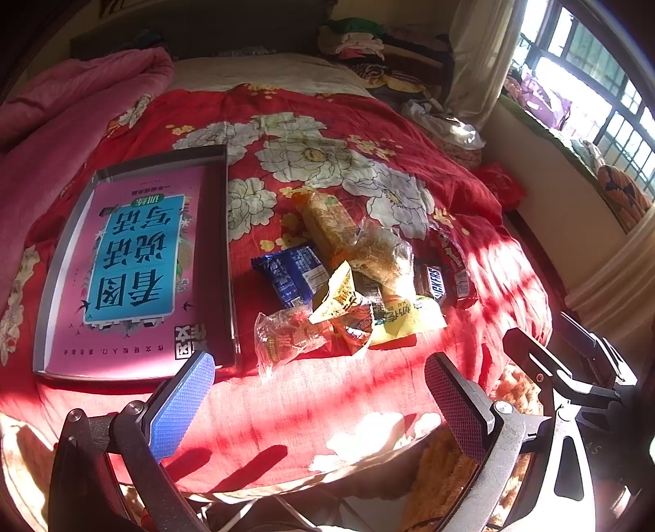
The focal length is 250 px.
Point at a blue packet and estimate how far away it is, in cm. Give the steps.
Position in the image: (292, 274)
Edges: (273, 287), (314, 253)
Size in pixels = sqrt((314 - 273)**2 + (287 - 253)**2) = 53 px
Physical size ~ 4.9 cm
Depth = focal length * physical size / size in pixels = 250 * 4.9 / 53 = 23.1 cm
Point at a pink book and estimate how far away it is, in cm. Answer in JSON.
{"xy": [135, 266], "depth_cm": 21.2}
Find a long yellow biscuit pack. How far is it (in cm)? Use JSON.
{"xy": [327, 223], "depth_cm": 24.5}
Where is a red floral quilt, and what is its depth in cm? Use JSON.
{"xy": [327, 135], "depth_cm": 41.1}
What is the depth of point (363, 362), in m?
0.210
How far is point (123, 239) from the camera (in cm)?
22.4
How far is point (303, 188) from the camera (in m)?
0.304
